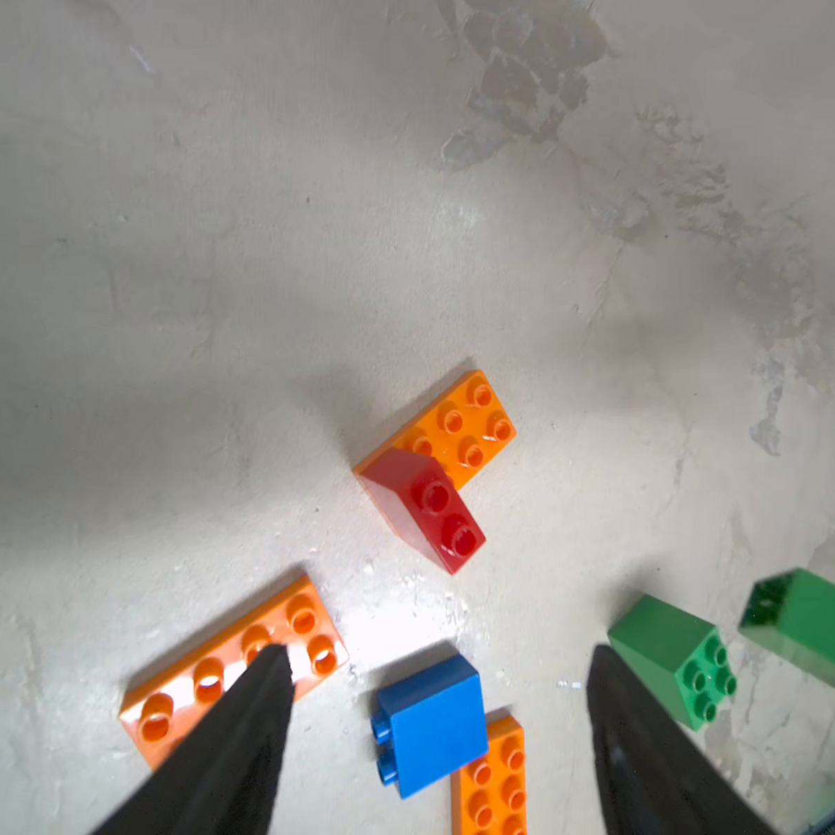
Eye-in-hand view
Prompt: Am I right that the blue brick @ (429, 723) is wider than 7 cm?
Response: No.

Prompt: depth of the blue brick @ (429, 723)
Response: Roughly 0.171 m.

